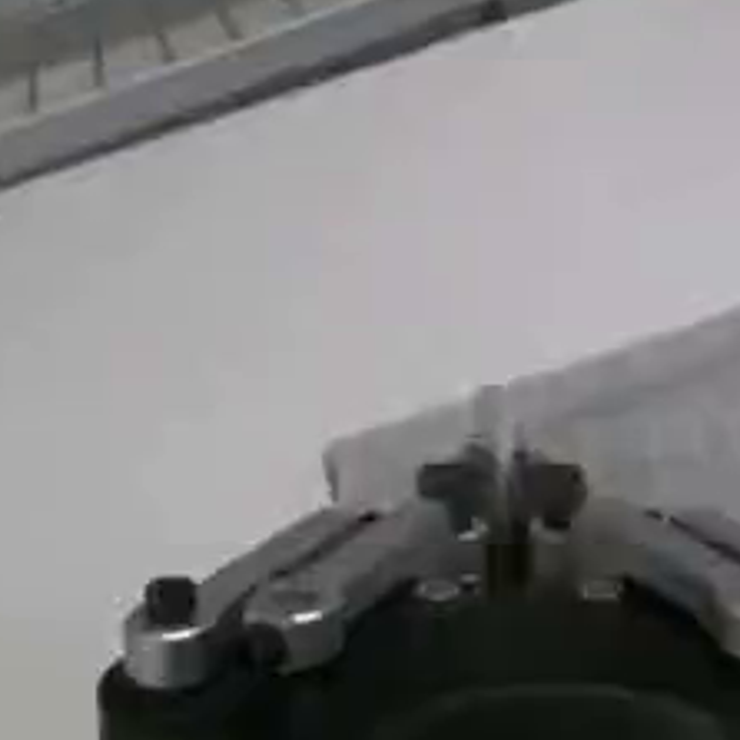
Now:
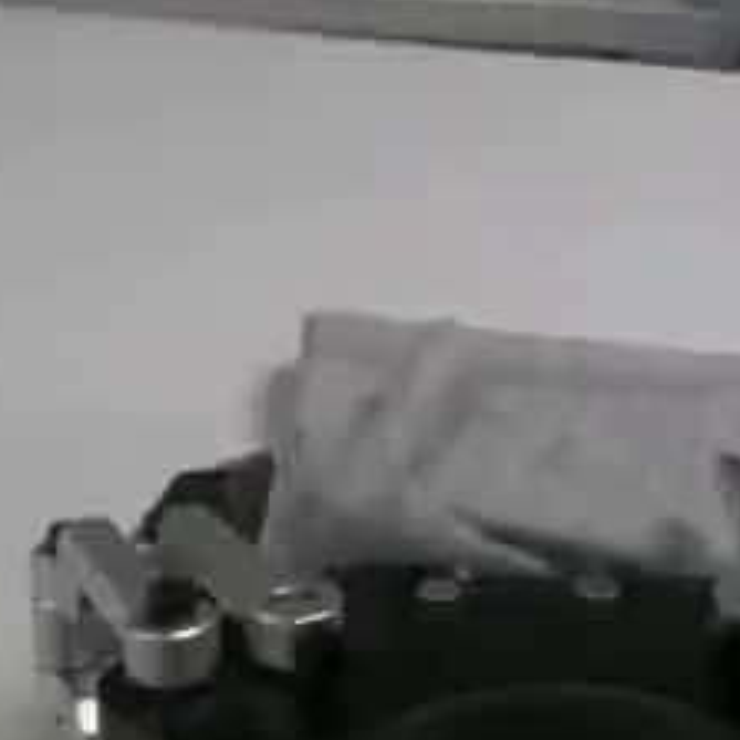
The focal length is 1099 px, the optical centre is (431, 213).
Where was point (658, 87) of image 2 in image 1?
[559, 30]
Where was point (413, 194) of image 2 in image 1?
[370, 253]
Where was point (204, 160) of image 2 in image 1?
[147, 311]
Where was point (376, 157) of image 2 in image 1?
[318, 229]
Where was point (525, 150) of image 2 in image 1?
[461, 155]
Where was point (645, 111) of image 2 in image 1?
[557, 60]
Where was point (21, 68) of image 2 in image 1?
out of view
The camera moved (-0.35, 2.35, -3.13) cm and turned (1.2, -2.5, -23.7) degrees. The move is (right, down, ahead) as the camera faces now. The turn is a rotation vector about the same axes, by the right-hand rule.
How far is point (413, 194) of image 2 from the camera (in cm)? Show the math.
In image 1: (370, 253)
Lens distortion: small
With the camera's turn undone = (370, 253) rotated by (-1.2, 2.5, 23.7) degrees = (401, 257)
Disparity in y = 257 - 194 = 63 px
Pixels from centre = 257 - 213 = 44 px
Depth = (focal length · move down - pixels from centre · move ahead) / disparity = (1099 · 2.35 - 44 · (-3.13)) / 63 = (2582.65 - (-137.72)) / 63 = 2720.37 / 63 = 43.2 cm
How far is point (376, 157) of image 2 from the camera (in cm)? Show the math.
In image 1: (318, 229)
Lens distortion: small
With the camera's turn undone = (318, 229) rotated by (-1.2, 2.5, 23.7) degrees = (363, 214)
Disparity in y = 214 - 157 = 57 px
Pixels from centre = 214 - 213 = 1 px
Depth = (focal length · move down - pixels from centre · move ahead) / disparity = (1099 · 2.35 - 1 · (-3.13)) / 57 = (2582.65 - (-3.13)) / 57 = 2585.78 / 57 = 45.4 cm
